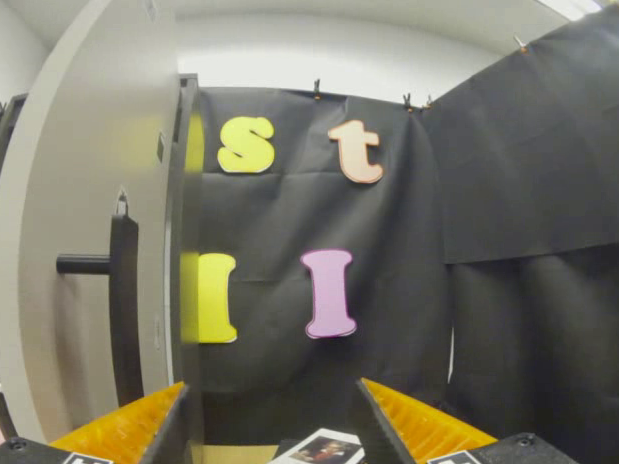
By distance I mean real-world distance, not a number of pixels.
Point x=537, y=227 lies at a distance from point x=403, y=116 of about 71.5cm.
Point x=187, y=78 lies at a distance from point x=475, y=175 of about 85.7cm.
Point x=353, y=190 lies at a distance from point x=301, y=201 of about 18.1cm.
